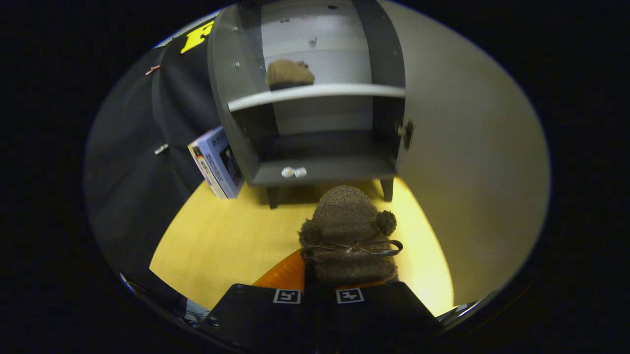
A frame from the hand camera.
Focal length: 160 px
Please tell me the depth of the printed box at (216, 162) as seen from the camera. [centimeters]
40.7
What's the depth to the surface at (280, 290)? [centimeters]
6.3
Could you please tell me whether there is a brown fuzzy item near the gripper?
Yes, there is.
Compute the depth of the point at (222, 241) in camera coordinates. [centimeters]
36.1
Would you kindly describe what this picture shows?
A wide-angle gripper view shows a brown fuzzy item in front of a small dark grey cabinet on a yellowish surface, with a printed box-like object to the left and black fabric beside it.
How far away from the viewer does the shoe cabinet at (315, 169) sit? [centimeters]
37.0
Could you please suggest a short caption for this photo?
A gripper meets a fuzzy brown item before a small grey cabinet.
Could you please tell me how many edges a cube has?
Twelve edges
